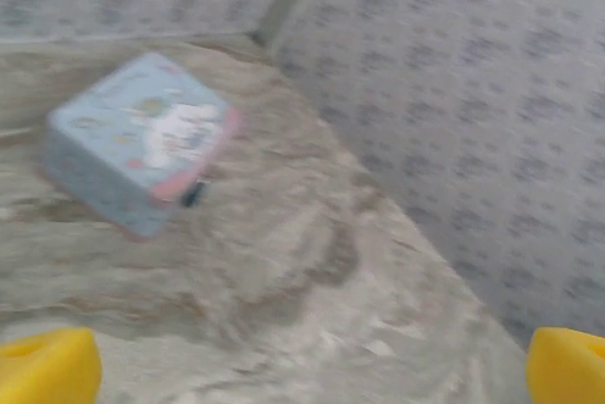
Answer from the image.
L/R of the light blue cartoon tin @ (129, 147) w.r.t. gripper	left
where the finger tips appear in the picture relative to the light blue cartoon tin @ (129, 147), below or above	below
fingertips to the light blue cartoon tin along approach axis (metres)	0.329
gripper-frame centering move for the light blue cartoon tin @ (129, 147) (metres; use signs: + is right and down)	[-0.163, 0.091]
